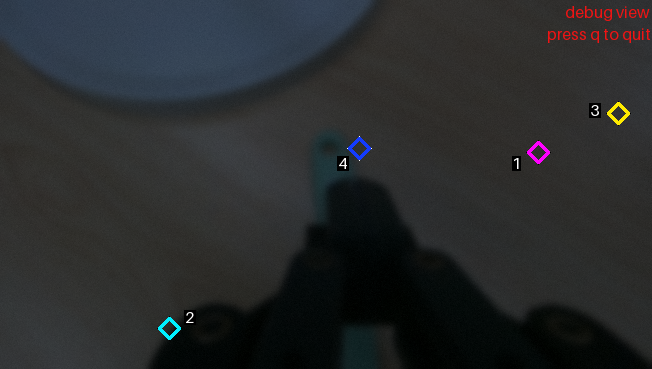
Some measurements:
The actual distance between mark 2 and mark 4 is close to 10 cm.
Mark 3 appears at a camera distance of 15 cm.
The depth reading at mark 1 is 14 cm.
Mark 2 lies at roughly 12 cm from the camera.
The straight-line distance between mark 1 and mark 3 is 4 cm.
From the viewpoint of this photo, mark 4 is 14 cm away.
